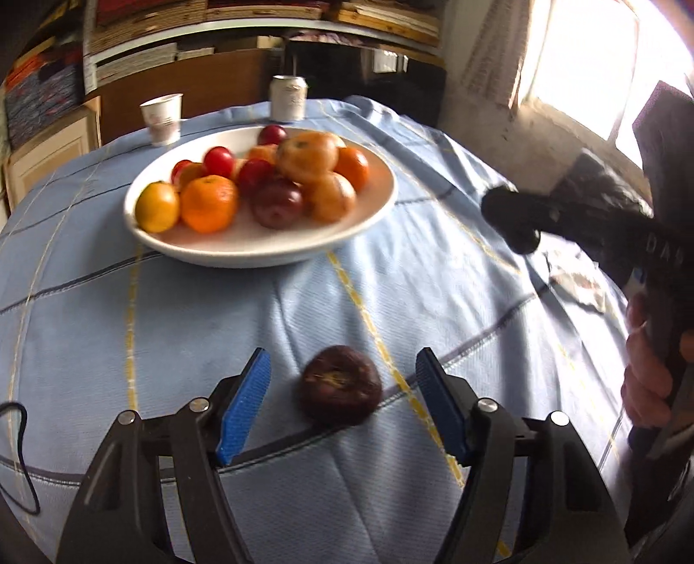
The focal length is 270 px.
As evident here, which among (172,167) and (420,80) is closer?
(172,167)

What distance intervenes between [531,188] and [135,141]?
5.301 ft

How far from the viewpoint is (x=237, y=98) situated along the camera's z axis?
0.915 metres

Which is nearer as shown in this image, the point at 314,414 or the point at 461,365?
the point at 314,414

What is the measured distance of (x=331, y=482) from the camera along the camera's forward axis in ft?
0.338

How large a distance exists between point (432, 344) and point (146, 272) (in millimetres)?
216

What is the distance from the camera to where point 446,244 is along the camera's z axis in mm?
239

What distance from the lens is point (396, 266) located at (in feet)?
0.682

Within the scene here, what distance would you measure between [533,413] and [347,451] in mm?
129

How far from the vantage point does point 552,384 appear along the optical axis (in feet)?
0.478

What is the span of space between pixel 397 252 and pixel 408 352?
9.2cm

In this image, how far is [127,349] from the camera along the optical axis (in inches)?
4.95

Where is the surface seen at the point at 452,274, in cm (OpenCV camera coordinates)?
(9.2, -1.0, 21.3)

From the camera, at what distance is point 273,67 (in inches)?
34.45

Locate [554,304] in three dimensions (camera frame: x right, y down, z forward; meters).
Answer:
(0.204, 0.018, 0.198)

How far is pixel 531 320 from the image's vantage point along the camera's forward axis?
0.188 meters

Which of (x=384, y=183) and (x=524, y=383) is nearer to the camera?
(x=524, y=383)

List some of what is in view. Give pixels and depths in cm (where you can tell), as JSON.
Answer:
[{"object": "paper cup", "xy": [161, 118], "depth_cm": 28.8}, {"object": "dark brown fruit", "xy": [341, 383], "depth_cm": 12.2}, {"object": "white drink can", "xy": [288, 98], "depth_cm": 37.4}, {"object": "white oval plate", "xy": [372, 208]}]
